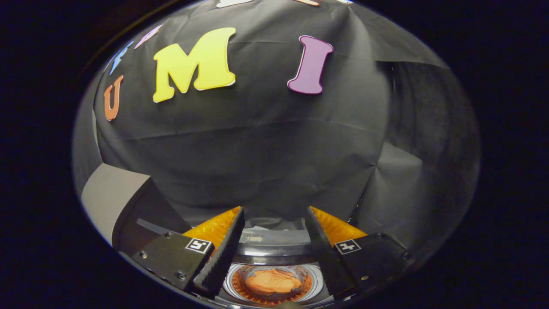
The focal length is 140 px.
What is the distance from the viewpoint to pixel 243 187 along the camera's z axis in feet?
1.973

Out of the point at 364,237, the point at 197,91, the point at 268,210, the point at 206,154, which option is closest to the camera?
the point at 364,237

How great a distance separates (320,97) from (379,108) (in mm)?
254

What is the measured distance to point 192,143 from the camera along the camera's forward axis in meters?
0.446

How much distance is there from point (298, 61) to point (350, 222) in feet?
2.970

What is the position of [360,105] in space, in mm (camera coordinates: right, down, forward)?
(295, -208, 404)

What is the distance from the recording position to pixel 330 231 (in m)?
0.094

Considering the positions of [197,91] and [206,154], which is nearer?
[197,91]

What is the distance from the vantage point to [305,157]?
0.527 metres

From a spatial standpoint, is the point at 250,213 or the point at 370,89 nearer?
the point at 370,89

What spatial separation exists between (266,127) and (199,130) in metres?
0.242

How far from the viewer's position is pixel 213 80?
1.101ft

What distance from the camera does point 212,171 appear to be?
1.722ft

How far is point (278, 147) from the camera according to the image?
50.2 centimetres

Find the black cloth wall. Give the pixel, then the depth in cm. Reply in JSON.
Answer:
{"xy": [266, 146], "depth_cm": 49.3}

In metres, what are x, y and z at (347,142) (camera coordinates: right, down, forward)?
(0.261, -0.059, 0.474)

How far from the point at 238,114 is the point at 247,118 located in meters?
0.033

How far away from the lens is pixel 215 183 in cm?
57.2

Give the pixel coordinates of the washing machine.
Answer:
(274,251)
